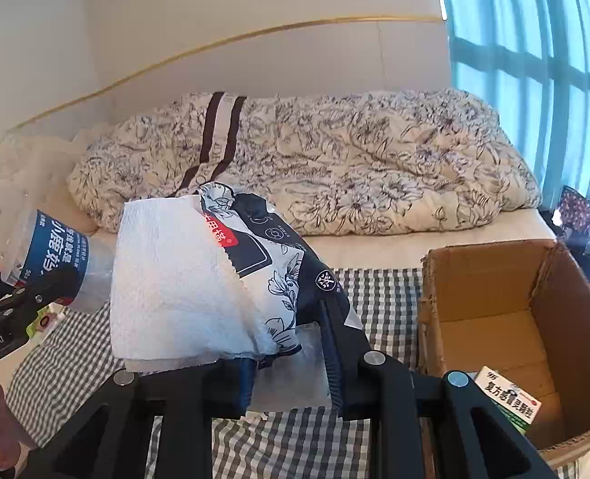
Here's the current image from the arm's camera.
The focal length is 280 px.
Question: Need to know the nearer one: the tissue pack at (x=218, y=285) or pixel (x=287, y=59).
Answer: The tissue pack at (x=218, y=285), I think.

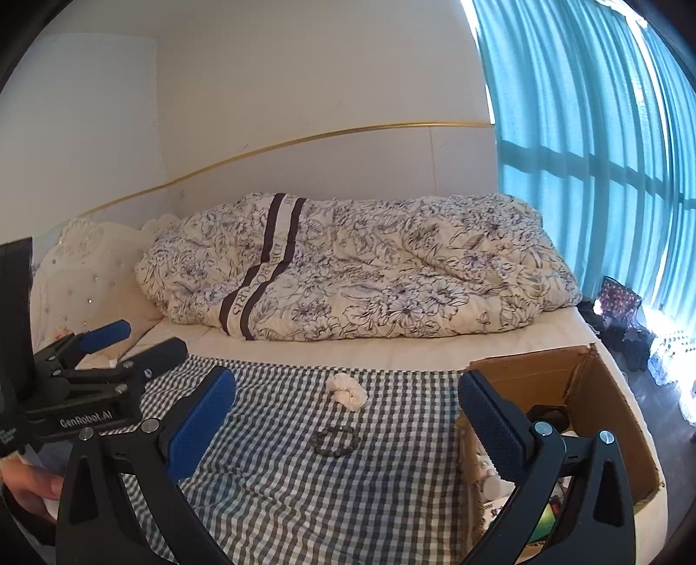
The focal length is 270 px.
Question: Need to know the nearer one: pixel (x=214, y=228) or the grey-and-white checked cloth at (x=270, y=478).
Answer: The grey-and-white checked cloth at (x=270, y=478), I think.

